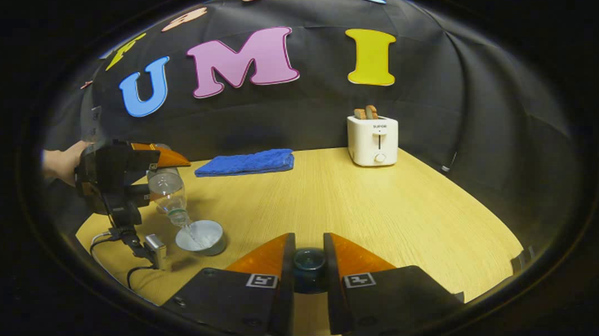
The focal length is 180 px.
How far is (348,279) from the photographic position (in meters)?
0.067

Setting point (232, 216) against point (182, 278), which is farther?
point (232, 216)

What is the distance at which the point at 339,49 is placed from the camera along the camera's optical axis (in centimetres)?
45.0

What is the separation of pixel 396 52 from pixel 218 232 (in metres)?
0.763

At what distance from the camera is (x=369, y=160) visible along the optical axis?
1.585 ft

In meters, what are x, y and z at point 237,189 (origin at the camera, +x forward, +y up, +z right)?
(0.480, -0.067, -0.176)

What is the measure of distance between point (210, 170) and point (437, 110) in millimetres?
926

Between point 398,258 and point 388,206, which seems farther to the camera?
point 388,206

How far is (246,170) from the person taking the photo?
579mm

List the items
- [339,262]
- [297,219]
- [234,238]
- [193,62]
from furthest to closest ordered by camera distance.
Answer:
[193,62]
[297,219]
[234,238]
[339,262]

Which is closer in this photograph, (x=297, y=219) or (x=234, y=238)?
(x=234, y=238)

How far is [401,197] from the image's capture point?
1.086 ft

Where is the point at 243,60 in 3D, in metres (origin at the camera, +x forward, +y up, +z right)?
(0.468, 0.405, -0.192)

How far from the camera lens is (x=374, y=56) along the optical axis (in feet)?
1.475

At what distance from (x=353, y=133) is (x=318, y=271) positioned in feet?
1.574

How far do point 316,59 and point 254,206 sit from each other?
1.739ft

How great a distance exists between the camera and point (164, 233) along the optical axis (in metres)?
0.284

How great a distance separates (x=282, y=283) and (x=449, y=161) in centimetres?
88.8

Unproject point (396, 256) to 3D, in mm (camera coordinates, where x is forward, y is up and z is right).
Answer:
(196, -142, 135)

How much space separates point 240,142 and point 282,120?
7.67 inches

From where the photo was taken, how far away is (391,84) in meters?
0.509

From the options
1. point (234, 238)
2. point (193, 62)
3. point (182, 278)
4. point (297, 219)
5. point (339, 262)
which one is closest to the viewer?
point (339, 262)

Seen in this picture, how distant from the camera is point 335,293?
6.2 cm
